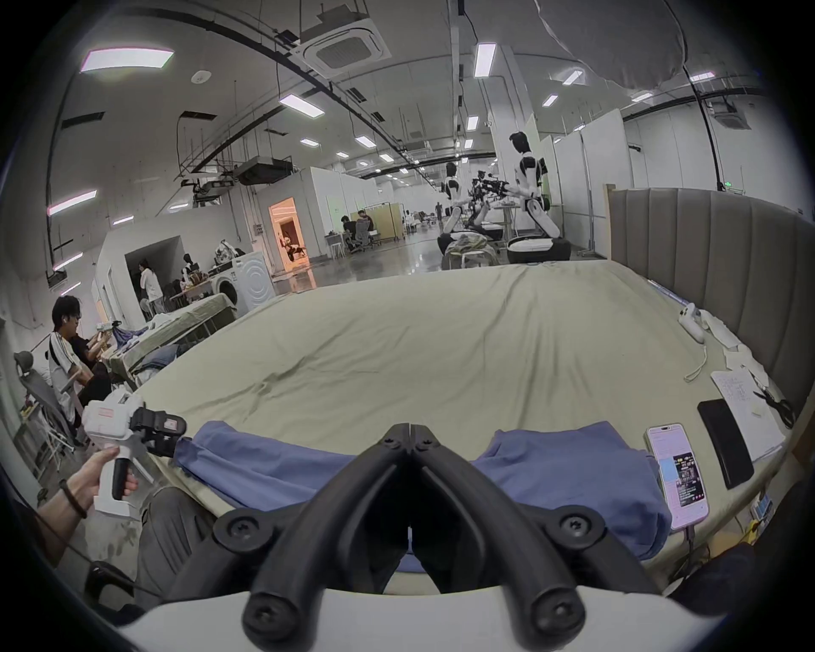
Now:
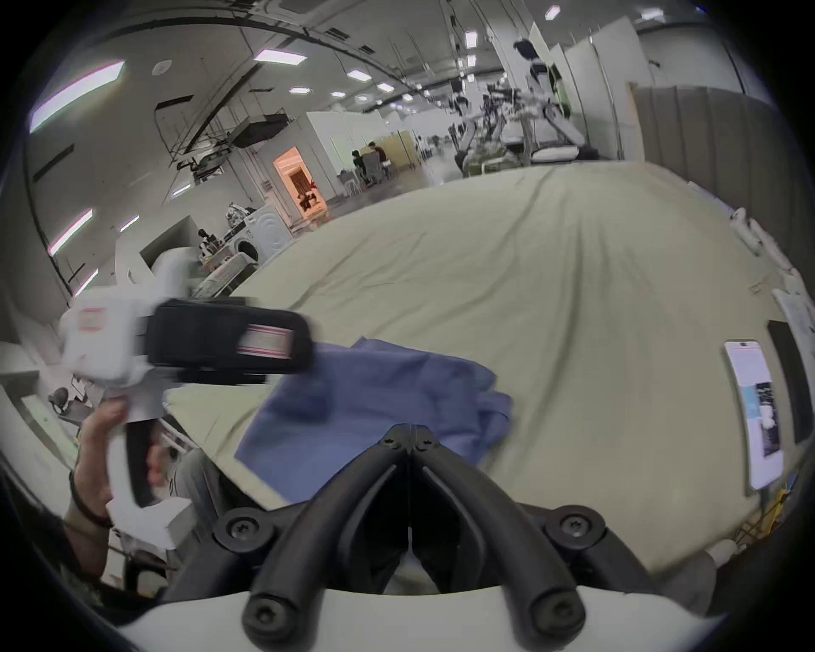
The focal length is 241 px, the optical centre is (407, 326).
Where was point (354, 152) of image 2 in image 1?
[344, 217]
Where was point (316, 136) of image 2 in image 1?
[313, 191]
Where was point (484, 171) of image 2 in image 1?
[464, 262]
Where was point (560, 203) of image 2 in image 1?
[526, 311]
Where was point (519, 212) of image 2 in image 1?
[490, 318]
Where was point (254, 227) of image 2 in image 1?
[239, 270]
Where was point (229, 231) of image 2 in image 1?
[215, 267]
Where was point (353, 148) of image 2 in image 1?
[344, 212]
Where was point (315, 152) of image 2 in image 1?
[309, 207]
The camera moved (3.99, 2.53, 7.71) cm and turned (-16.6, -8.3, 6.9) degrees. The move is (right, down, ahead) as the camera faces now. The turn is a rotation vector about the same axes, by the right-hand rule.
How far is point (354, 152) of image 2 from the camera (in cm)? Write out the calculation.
Match in image 1: (344, 217)
Lens distortion: too large to triangulate
Depth by eye ≈ 552.0 cm
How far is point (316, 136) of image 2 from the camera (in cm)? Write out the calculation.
Match in image 1: (313, 191)
Lens distortion: too large to triangulate
Depth by eye ≈ 498.3 cm
